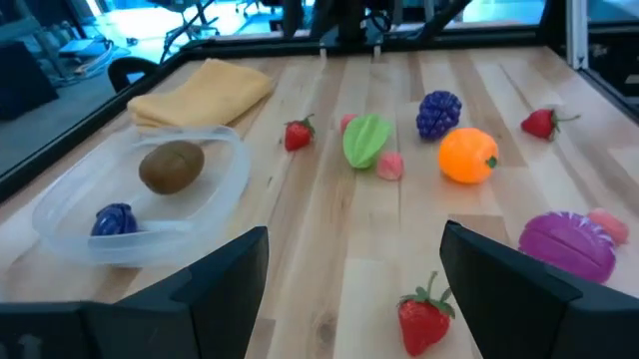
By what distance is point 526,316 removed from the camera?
67 millimetres

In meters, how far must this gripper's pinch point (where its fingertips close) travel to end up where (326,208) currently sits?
0.205

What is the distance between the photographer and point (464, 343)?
20.8 centimetres

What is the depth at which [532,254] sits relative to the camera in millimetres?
223

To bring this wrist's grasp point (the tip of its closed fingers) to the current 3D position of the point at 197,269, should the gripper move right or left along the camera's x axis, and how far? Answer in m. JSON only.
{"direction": "left", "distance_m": 0.039}

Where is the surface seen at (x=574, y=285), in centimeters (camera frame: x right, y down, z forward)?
(5.0, 2.0, 6.3)

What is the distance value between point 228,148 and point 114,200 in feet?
0.461

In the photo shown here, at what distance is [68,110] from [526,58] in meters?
3.341

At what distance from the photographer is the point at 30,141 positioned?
7.649 feet

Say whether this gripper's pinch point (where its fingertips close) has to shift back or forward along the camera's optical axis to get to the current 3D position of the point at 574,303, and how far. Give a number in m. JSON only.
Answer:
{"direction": "back", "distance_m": 0.053}

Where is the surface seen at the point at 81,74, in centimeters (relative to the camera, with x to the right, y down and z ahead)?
(-254.9, -115.1, 337.6)

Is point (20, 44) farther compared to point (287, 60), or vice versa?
point (20, 44)

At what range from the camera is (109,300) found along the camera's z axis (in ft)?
0.835

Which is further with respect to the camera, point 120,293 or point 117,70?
point 117,70

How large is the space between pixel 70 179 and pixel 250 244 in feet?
1.355

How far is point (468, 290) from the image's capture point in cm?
8.9

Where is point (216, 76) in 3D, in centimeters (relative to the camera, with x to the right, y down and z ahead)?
(-17.0, -17.1, 51.5)

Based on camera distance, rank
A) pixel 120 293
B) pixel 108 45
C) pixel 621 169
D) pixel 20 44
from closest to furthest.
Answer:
pixel 120 293 → pixel 621 169 → pixel 20 44 → pixel 108 45

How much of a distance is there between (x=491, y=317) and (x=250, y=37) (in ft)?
2.575

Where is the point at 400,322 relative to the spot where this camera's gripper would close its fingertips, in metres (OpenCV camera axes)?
(0.040, 0.070, 0.096)

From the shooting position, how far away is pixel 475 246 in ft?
0.280

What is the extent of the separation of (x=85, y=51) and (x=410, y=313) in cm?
447.6

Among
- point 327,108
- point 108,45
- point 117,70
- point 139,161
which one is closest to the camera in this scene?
point 139,161

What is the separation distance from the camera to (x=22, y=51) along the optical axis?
2700mm

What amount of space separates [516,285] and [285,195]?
10.96 inches

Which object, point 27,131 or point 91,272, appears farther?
point 27,131

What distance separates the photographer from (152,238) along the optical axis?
9.43 inches
